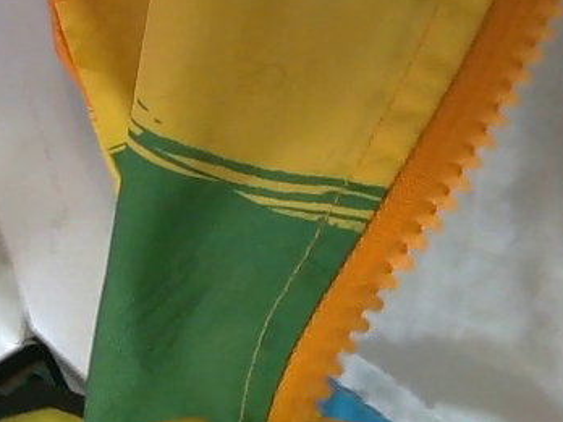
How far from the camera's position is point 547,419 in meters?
0.155

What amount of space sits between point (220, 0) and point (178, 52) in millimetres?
11

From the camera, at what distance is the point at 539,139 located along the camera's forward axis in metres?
0.134

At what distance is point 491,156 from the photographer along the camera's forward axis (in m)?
0.144

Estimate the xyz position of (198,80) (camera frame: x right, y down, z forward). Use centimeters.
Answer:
(-1.4, -2.1, 10.4)

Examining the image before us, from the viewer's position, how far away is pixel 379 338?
196 millimetres

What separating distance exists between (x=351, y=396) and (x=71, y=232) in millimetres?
254

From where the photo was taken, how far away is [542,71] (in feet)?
0.422

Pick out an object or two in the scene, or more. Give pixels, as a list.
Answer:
- teeth you see pale cloth (416,198)
- orange zipper (445,175)

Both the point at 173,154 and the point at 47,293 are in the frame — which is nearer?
the point at 173,154

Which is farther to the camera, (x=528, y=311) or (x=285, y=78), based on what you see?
(x=528, y=311)

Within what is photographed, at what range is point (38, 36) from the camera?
34.1 centimetres

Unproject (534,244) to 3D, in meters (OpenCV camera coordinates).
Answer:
(0.056, 0.008, 0.143)

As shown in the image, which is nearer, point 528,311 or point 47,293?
point 528,311

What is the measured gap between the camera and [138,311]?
10.9cm

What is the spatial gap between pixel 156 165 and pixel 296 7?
34 millimetres

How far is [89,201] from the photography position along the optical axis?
363 mm

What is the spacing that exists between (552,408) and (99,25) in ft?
0.546
